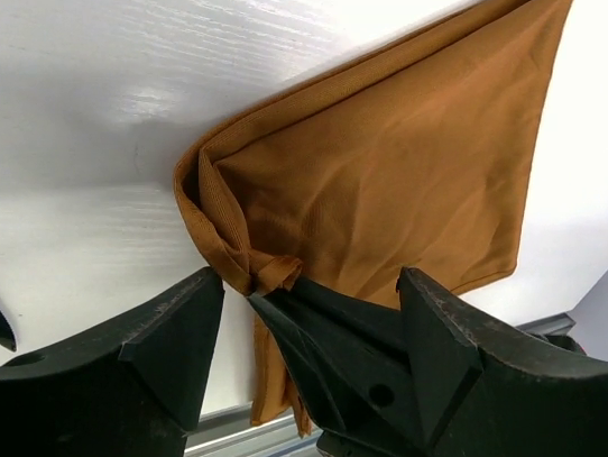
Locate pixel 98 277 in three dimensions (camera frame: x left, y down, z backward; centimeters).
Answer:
(8.4, 2.0, -18.4)

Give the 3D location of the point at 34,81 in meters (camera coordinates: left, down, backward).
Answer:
(0.077, -0.042, -0.129)

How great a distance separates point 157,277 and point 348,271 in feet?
0.362

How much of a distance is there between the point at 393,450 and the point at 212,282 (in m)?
0.090

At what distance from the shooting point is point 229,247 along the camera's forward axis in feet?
0.549

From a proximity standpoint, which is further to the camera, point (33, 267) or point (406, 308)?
point (33, 267)

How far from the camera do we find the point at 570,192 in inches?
14.50

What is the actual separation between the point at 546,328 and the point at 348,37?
24.29 inches

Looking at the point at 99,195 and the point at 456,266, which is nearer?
the point at 99,195

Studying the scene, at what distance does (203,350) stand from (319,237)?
117 mm

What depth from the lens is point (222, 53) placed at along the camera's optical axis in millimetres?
149

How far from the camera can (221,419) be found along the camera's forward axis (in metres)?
0.311

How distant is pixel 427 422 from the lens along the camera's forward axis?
4.06 inches

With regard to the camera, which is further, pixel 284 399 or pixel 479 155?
pixel 284 399

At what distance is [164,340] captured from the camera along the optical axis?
0.311 feet

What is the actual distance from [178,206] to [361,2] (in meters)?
0.102

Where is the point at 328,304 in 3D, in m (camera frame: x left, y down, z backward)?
(-0.010, 0.030, -0.173)

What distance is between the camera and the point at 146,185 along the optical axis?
0.167 meters

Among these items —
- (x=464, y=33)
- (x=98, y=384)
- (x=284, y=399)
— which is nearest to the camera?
(x=98, y=384)

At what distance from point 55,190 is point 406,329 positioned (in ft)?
0.408

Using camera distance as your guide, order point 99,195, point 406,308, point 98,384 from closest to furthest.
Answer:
point 98,384
point 406,308
point 99,195

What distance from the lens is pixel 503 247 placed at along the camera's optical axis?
1.113 ft

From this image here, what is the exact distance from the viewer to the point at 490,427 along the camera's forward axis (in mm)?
63
